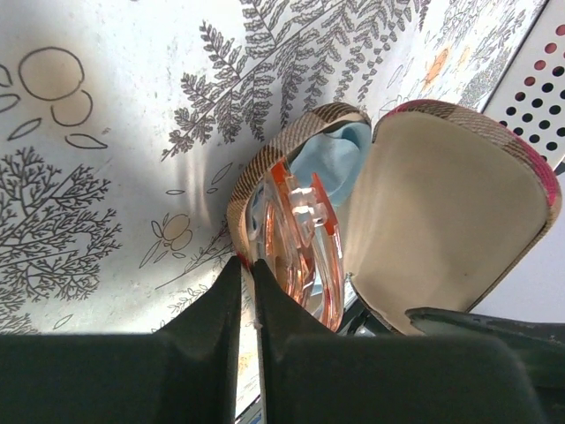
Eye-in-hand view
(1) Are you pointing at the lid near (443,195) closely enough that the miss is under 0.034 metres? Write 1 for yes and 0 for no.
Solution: 0
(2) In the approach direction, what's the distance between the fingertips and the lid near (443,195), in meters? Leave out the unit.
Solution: 0.019
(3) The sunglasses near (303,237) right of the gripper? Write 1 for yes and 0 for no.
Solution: 1
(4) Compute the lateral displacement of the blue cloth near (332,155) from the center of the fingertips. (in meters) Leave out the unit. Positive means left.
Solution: -0.030
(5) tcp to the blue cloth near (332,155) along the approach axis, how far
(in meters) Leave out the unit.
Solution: 0.022
